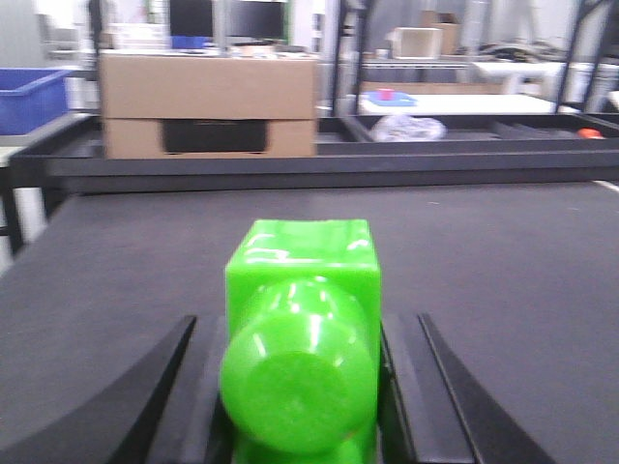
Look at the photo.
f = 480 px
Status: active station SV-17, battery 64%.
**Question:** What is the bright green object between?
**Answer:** The bright green object is between the dark gripper fingers.

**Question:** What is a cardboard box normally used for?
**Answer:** Storing or shipping things

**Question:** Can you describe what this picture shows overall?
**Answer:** A bright green object with a rounded front sits at the bottom centre, between the dark fingers of a gripper, above a dark, flat surface. Behind it is a dark frame, with a brown cardboard box, a blue container and other blurry items in the background.

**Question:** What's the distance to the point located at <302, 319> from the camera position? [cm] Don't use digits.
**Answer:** Nine centimetres

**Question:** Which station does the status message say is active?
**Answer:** SV-17

